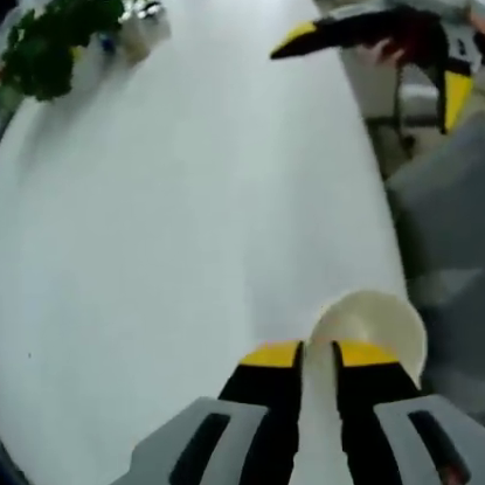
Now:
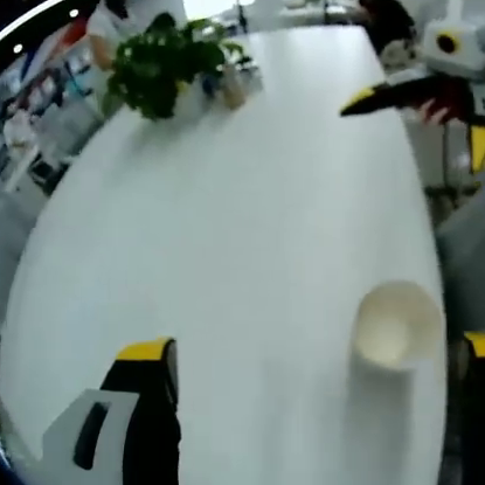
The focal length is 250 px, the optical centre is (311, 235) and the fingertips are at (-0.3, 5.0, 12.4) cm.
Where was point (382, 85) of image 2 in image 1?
[325, 20]
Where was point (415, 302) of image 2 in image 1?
[384, 308]
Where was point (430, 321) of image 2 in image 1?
[404, 327]
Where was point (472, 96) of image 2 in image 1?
[445, 36]
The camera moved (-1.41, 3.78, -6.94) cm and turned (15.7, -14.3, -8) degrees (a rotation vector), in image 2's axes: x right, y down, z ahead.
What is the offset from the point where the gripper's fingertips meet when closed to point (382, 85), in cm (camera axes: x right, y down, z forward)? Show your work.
Same point in image 1: (325, 20)
Lens distortion: too large to triangulate
Depth by eye: about 24.2 cm
Right of the camera: about 8.1 cm
Down from the camera: about -17.2 cm
Offset = (right, down, depth) - fingertips = (8.1, -17.2, 24.2) - (-0.3, 5.0, 12.4) = (8.4, -22.2, 11.8) cm
Between the fingers? no
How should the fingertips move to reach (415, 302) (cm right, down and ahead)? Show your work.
Same point in image 1: (384, 308)
Lens distortion: large, but it has little effect on this depth
With the camera's turn undone = (384, 308) rotated by (-15.7, 14.3, 8) degrees = (456, 424)
Disparity in y = 424 - 302 = 122 px
Pixels from centre = 424 - 235 = 189 px
Depth = (focal length * move down - pixels from centre * move ahead) / disparity = (250 * 3.78 - 189 * (-6.94)) / 122 = (945 - (-1311.66)) / 122 = 2256.66 / 122 = 18.5 cm
Right of the camera: about 8.4 cm
Down from the camera: about 5.4 cm
Offset = (right, down, depth) - fingertips = (8.4, 5.4, 18.5) - (-0.3, 5.0, 12.4) = (8.7, 0.4, 6.1) cm
Between the fingers? no
